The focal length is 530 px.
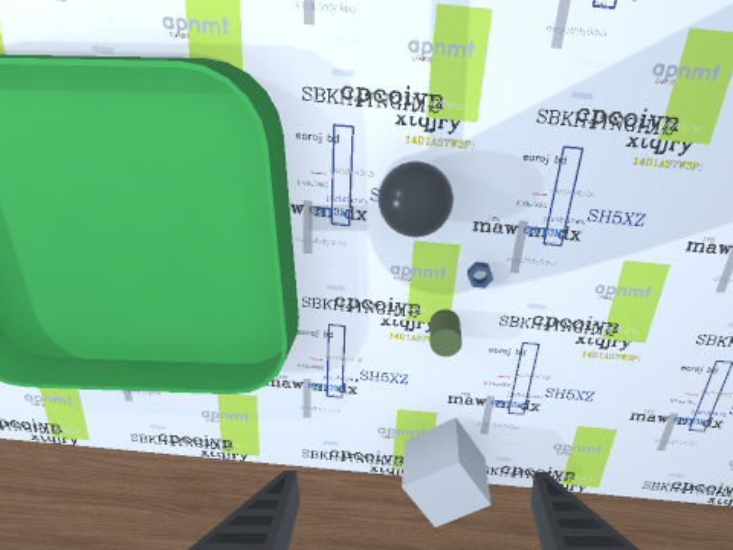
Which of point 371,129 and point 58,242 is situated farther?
point 58,242

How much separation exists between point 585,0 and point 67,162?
41.5cm

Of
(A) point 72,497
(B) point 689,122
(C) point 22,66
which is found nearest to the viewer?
(B) point 689,122

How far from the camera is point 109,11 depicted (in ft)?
1.302

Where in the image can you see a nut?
(481, 281)

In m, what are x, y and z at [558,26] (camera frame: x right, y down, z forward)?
(0.136, -0.176, 0.364)

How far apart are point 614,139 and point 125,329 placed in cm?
45.6

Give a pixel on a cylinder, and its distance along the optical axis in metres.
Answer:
(445, 333), 0.438 metres

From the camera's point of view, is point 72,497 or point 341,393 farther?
point 72,497

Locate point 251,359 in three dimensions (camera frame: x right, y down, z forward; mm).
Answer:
(-108, 80, 509)

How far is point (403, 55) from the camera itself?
38.5 cm

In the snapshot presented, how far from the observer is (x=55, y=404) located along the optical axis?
561 mm

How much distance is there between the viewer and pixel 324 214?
0.443 m

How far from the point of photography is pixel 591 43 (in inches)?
14.39

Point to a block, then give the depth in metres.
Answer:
[445, 472], 0.469 metres

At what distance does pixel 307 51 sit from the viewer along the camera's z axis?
1.284ft

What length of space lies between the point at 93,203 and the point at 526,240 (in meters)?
0.362

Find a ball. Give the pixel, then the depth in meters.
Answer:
(416, 199), 0.371 meters

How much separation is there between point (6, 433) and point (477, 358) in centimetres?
49.7

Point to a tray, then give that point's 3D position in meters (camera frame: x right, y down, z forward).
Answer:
(107, 222), at (-0.218, -0.044, 0.465)

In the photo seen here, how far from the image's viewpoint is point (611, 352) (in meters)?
0.467

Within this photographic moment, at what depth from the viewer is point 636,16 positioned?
35.5cm
